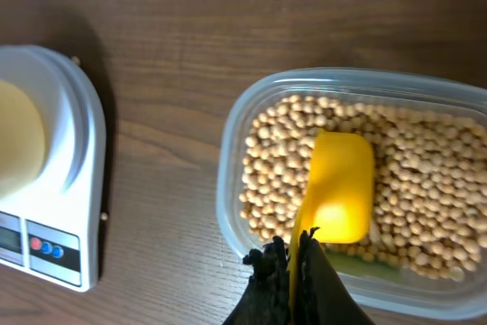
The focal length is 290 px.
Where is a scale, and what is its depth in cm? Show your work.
Location: (49, 213)
Opposite edges: (51, 51), (51, 282)
Apparent size = 282 - 51 = 231 px
Actual size: about 22.0 cm
Depth = focal length * actual size / apparent size = 290 * 22.0 / 231 = 27.6 cm
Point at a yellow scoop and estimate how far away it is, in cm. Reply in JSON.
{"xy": [337, 202], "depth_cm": 14.7}
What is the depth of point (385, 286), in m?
0.16
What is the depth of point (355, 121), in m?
0.17
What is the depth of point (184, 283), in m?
0.27
